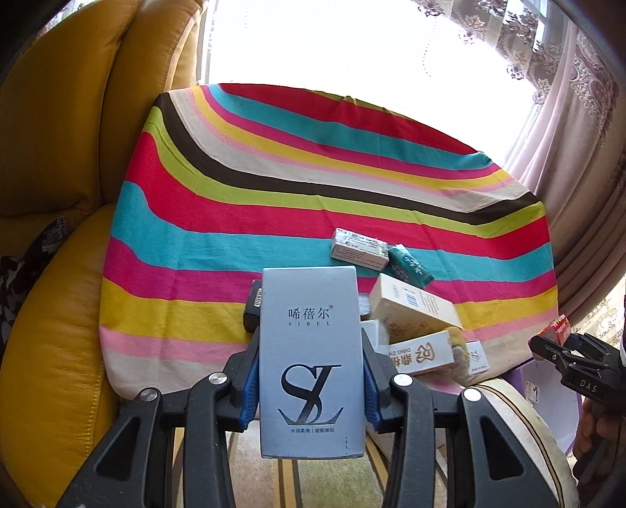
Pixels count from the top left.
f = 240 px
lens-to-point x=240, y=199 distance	351 millimetres
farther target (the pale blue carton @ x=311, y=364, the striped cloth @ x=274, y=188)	The striped cloth
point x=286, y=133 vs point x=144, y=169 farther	Point x=286, y=133
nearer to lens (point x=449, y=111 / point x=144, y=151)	Point x=144, y=151
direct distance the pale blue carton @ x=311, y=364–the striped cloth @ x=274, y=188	355 millimetres
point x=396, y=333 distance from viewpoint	215 millimetres
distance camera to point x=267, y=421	77 millimetres
